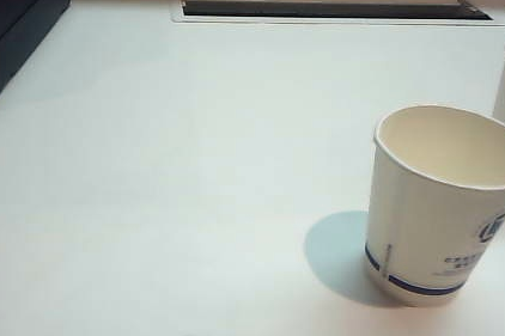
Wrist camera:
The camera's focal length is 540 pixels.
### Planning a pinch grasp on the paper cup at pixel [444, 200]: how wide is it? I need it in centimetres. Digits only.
7

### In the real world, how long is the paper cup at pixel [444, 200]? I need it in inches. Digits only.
4

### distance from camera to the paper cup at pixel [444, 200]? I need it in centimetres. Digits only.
23

